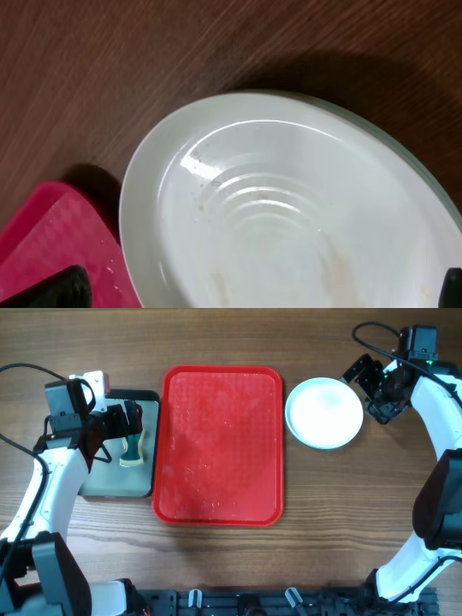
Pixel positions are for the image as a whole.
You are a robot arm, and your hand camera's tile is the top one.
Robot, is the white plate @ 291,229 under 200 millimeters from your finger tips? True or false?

true

